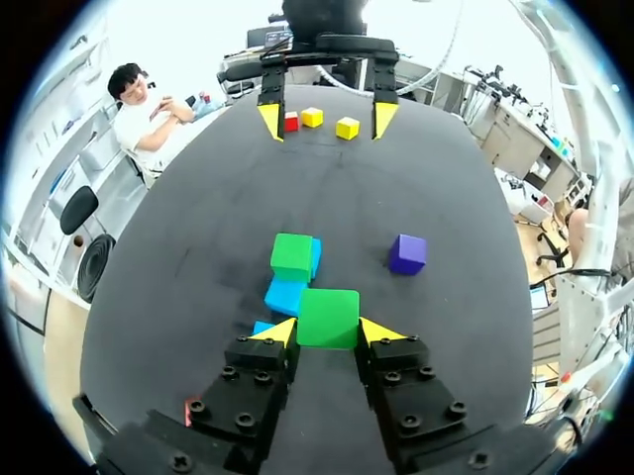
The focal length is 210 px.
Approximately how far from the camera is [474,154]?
37.0cm

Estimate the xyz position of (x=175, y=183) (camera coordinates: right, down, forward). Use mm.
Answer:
(-270, -105, 292)

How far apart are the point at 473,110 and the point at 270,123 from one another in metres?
2.605

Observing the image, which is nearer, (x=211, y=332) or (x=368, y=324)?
(x=368, y=324)

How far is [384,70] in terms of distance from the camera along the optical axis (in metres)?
0.143

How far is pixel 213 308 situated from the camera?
0.633 feet

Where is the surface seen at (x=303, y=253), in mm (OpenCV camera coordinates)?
(-18, 9, 164)

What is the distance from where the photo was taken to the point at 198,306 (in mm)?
192

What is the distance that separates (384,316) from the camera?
0.646ft

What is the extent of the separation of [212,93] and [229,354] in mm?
2283

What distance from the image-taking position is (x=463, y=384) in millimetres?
151

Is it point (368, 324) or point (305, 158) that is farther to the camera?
point (305, 158)

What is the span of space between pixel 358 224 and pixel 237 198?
0.560 feet

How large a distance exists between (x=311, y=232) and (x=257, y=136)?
0.848 ft

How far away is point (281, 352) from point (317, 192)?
0.774ft

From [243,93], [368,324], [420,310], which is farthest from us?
[243,93]

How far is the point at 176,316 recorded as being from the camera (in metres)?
0.182

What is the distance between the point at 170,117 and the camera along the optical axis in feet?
2.714

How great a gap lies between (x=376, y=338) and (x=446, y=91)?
293.5 cm

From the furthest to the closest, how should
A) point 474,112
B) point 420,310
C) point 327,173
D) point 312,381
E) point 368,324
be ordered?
point 474,112 → point 327,173 → point 420,310 → point 312,381 → point 368,324

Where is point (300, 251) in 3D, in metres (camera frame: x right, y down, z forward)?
(-0.021, 0.008, 0.165)

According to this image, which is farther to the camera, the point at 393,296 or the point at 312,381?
the point at 393,296

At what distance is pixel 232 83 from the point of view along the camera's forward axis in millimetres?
1912
